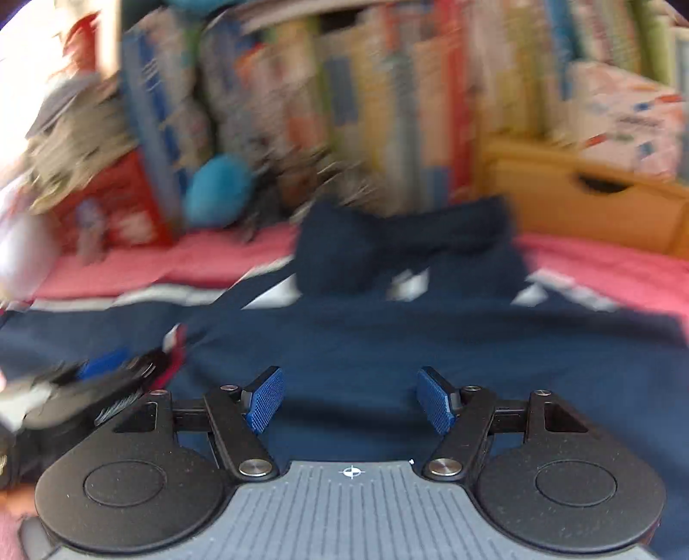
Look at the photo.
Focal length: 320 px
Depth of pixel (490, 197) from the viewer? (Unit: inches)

10.1

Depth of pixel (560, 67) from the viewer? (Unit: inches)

6.9

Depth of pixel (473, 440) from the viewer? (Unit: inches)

2.6

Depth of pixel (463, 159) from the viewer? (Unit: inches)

10.8

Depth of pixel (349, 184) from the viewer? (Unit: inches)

13.2

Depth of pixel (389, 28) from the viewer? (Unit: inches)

8.3

